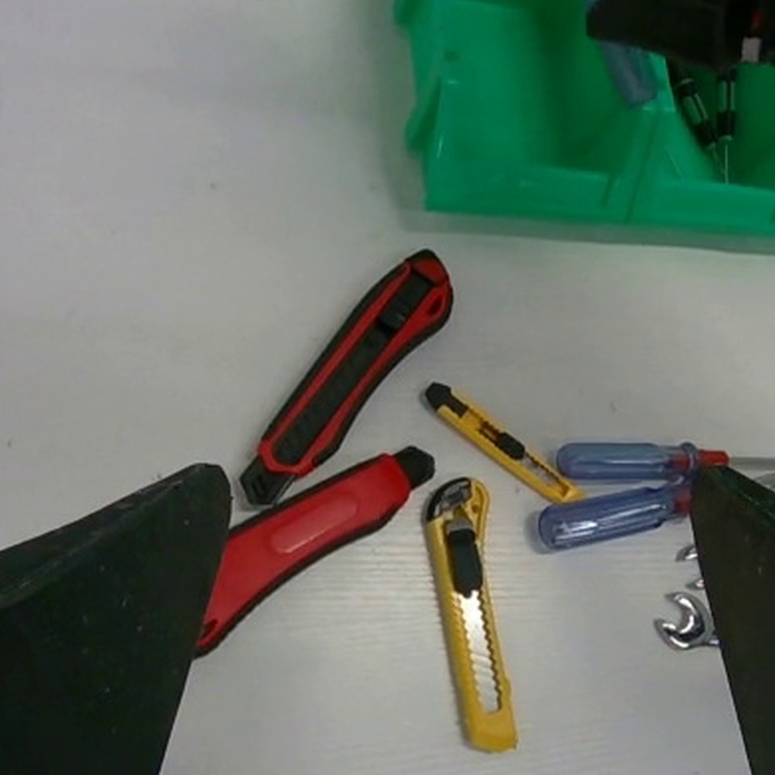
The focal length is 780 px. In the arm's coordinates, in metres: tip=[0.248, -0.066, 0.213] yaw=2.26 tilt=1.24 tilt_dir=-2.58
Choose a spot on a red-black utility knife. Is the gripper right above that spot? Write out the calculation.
Red-black utility knife: at (406, 307)
Spot straight below the gripper: (308, 587)
Error right in the image ≈ 0.037 m
Error up in the image ≈ 0.138 m
Image right, in the arm's axes = (cos(yaw), sin(yaw)) = (cos(2.26), sin(2.26)) = (-0.636, 0.772)
Image up, in the arm's axes = (-sin(yaw), cos(yaw)) = (-0.772, -0.636)
Move = error right · image right + error up · image up = 0.037 · (-0.636, 0.772) + 0.138 · (-0.772, -0.636) = (-0.130, -0.059) m
Target = tip + move = (0.248, -0.066) + (-0.130, -0.059) = (0.118, -0.125) m
Length of the move = √((-0.130)² + (-0.059)²) = 0.143 m
Lined up (within 0.02 m)? 0.143 ≥ 0.02, so no
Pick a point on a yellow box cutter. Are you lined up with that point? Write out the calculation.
Yellow box cutter: at (458, 505)
Spot straight below the gripper: (308, 587)
Error right in the image ≈ 0.069 m
Error up in the image ≈ 0.040 m
Image right, in the arm's axes = (cos(yaw), sin(yaw)) = (cos(2.26), sin(2.26)) = (-0.636, 0.772)
Image up, in the arm's axes = (-sin(yaw), cos(yaw)) = (-0.772, -0.636)
Move = error right · image right + error up · image up = 0.069 · (-0.636, 0.772) + 0.040 · (-0.772, -0.636) = (-0.075, 0.028) m
Target = tip + move = (0.248, -0.066) + (-0.075, 0.028) = (0.173, -0.038) m
Length of the move = √((-0.075)² + 0.028²) = 0.080 m
Lined up (within 0.02 m)? 0.080 ≥ 0.02, so no
